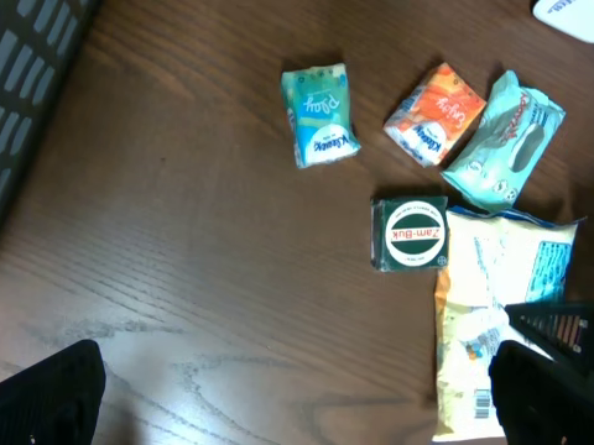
The depth of the spot at [46, 131] is 307 mm.
The straight-line distance between the spot at [114, 233] and the spot at [458, 66] is 336 mm.
Depth comparison of the spot at [553, 214] and the spot at [120, 42]: the farther is the spot at [553, 214].
The distance from the camera to the spot at [458, 66] is 369 mm.
Between the spot at [588, 422] and the spot at [265, 30], the one that lies farther from the camera is the spot at [265, 30].
Looking through the camera, the spot at [114, 233] is about 321 mm away.
